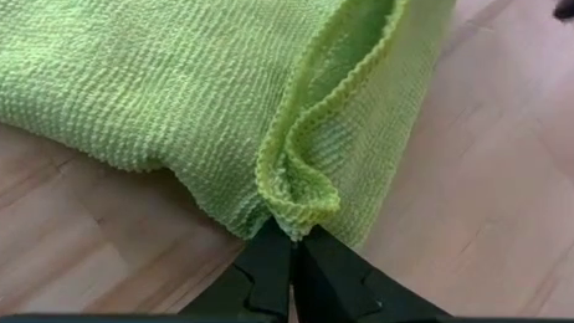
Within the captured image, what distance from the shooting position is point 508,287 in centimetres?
13.9

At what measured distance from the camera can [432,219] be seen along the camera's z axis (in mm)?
135

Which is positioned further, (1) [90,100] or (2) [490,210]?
(2) [490,210]

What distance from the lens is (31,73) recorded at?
89 mm

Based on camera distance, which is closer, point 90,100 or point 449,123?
point 90,100

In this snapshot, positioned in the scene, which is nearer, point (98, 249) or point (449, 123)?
point (98, 249)

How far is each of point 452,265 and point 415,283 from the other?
16mm

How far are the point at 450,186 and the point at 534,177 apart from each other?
4.1 centimetres

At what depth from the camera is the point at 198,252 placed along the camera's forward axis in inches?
3.97

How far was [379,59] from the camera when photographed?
0.11 meters

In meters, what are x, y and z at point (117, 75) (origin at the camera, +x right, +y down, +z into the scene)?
(-0.042, -0.021, 0.096)

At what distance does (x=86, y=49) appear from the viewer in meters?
0.10

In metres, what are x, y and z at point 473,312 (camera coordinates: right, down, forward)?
(0.060, 0.048, 0.132)

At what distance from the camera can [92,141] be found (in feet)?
0.30

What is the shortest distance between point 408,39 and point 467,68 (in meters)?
0.05

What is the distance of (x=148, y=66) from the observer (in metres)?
0.10

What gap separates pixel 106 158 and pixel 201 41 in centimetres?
4.0

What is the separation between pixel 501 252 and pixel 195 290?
0.10 meters

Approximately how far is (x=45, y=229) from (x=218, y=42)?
64mm

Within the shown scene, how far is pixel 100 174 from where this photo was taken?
0.10 meters

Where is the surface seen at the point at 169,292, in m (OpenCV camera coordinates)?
(-0.029, 0.033, 0.098)
